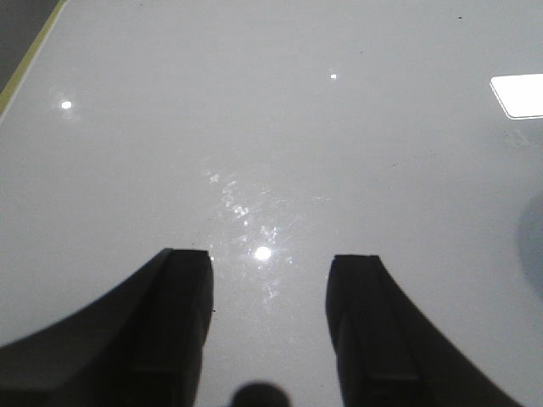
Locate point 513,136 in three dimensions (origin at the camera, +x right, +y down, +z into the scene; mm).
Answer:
(260, -52, 452)

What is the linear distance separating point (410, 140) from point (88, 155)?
0.364 meters

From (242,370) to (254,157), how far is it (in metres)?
0.223

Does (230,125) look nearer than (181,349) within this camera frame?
No

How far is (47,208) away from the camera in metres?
0.435

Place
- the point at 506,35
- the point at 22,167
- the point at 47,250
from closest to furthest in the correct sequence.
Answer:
the point at 47,250
the point at 22,167
the point at 506,35

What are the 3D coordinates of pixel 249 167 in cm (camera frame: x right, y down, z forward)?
(-2.5, -1.9, 45.1)

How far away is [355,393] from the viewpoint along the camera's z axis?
0.081 meters

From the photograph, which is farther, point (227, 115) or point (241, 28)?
point (241, 28)

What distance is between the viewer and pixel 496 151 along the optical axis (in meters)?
0.440

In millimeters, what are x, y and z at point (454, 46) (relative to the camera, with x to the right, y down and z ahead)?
(244, -186, 562)

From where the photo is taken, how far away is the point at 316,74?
54.7cm

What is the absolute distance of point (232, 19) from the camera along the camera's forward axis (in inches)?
25.62

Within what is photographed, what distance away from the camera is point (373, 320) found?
8.7cm

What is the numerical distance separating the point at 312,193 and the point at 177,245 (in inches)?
5.58

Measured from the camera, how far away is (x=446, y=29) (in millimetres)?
590

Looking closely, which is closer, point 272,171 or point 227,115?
point 272,171

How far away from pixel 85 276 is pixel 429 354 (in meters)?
0.367

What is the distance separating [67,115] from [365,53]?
1.304 feet

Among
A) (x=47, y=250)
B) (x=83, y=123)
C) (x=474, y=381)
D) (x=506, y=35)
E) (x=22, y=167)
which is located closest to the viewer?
(x=474, y=381)

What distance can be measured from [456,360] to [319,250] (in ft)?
1.006

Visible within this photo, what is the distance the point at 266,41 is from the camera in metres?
0.605

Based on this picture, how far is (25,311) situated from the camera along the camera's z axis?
1.190 feet
